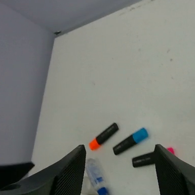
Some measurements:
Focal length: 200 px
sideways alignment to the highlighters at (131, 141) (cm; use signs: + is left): -2.2
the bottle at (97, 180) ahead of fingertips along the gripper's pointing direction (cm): 12.7
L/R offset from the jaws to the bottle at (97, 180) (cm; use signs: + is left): +6.3
